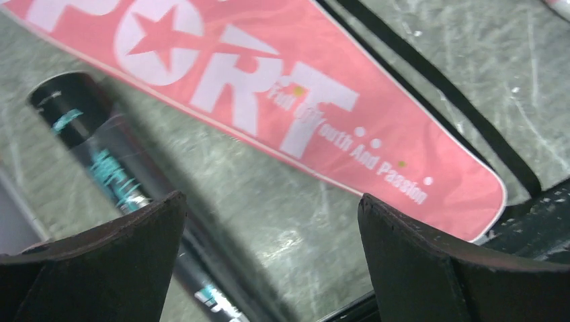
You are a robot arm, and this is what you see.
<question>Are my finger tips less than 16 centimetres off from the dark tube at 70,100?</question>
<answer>No</answer>
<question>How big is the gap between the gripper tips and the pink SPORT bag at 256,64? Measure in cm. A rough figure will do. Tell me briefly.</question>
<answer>Close to 23 centimetres.</answer>
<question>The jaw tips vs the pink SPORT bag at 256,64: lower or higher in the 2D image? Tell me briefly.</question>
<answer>The jaw tips are lower in the 2D image.</answer>
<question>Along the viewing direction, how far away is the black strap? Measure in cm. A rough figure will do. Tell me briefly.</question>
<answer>Somewhere near 35 centimetres.</answer>
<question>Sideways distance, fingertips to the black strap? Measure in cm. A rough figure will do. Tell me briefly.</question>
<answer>It comes to 11 centimetres right.</answer>
